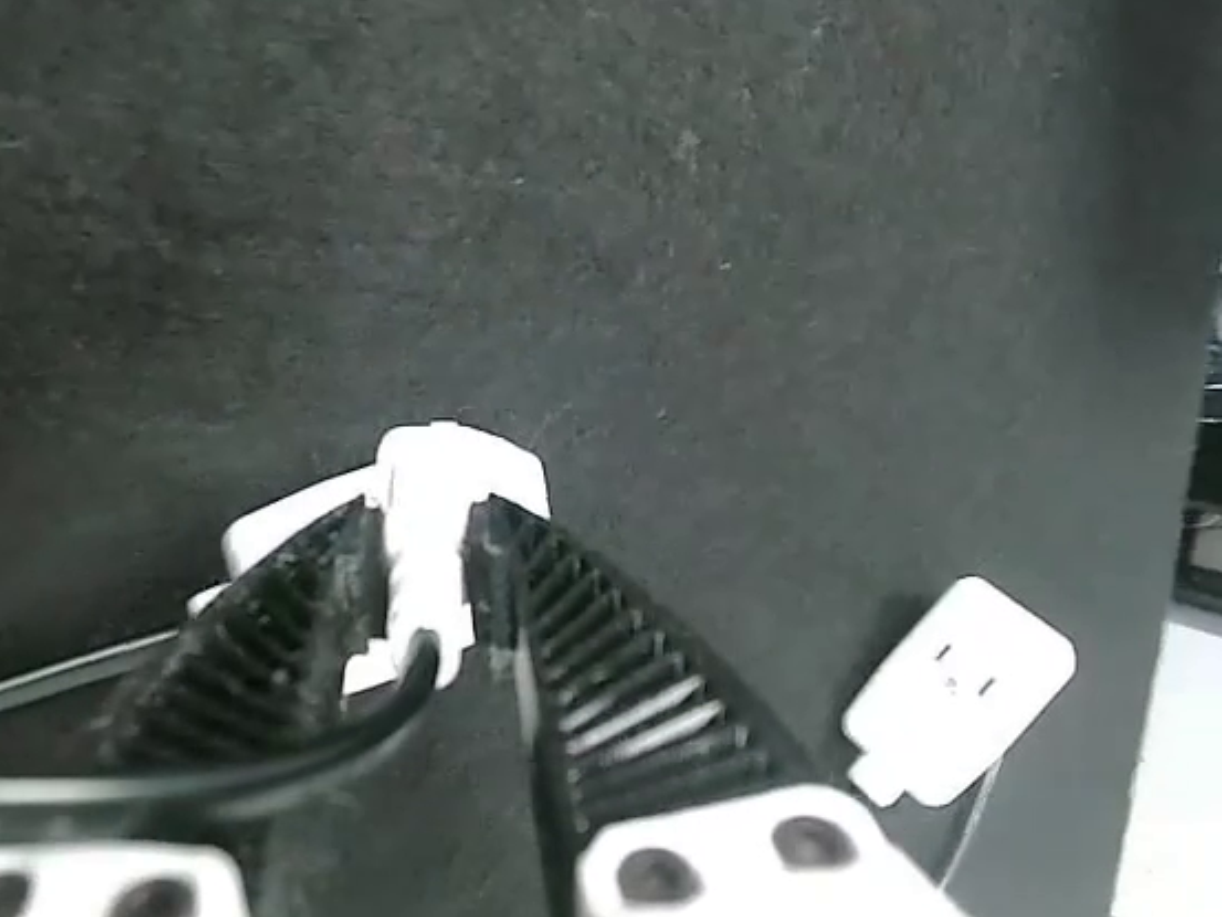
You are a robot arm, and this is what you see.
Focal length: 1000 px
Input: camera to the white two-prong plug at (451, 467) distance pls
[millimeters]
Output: 136 mm
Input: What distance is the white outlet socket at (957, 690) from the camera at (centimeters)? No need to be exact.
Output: 23 cm
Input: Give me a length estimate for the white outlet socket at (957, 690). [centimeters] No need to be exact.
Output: 6 cm
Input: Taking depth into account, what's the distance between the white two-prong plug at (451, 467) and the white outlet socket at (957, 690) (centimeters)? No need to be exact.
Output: 16 cm
